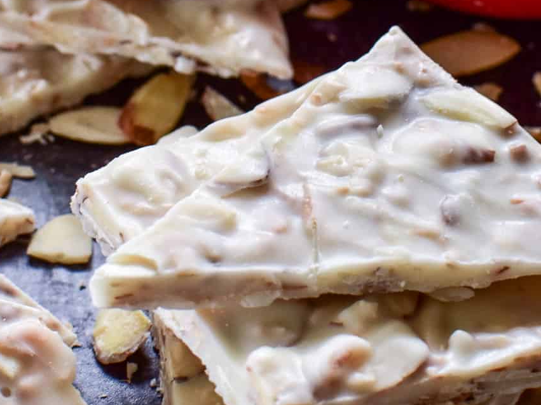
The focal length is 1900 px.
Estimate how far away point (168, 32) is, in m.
0.35
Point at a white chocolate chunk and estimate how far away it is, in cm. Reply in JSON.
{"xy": [375, 202], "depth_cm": 28.7}
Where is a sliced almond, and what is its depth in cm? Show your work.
Pixel: (471, 50)
Endpoints: (423, 51), (520, 47)
Span in pixels = sqrt((520 - 423)^2 + (51 - 47)^2) = 97 px
True span: about 1.9 cm
Depth = focal length * true span / span in pixels = 1900 * 1.9 / 97 = 37.2 cm
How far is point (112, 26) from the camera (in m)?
0.35
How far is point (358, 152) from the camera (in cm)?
29.3
